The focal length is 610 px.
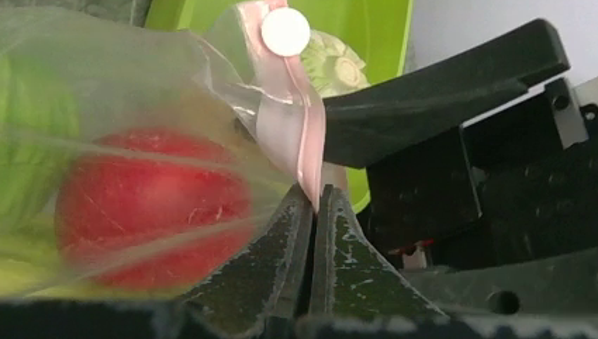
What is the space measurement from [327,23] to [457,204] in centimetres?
47.2

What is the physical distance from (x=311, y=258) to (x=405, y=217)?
14.6 centimetres

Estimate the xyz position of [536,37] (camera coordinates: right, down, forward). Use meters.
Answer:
(0.087, -0.048, 0.212)

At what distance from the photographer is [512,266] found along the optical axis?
19.2 centimetres

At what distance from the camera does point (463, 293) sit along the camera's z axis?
19.2 cm

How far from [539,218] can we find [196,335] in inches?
7.58

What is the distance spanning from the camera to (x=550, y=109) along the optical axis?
0.725 feet

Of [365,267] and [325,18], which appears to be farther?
[325,18]

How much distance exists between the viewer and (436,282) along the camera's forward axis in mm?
194

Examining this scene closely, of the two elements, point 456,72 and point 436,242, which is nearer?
point 456,72

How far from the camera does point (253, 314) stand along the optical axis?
7.6cm

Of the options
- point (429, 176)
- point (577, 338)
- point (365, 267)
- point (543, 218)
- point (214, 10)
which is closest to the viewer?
point (577, 338)

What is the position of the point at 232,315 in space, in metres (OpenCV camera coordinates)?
(-0.008, 0.018, 0.076)

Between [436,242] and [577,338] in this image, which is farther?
[436,242]

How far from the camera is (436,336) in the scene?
33 mm

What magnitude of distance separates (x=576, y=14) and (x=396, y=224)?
604 mm

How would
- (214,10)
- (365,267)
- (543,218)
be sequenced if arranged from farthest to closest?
(214,10), (543,218), (365,267)

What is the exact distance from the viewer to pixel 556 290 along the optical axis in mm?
185

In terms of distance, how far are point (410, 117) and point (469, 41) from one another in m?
0.638

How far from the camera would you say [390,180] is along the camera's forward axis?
0.245 meters

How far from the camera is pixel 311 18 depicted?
64.3 centimetres

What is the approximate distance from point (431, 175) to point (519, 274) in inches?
2.28

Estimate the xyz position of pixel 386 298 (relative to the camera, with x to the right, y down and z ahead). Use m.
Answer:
(0.012, 0.017, 0.081)
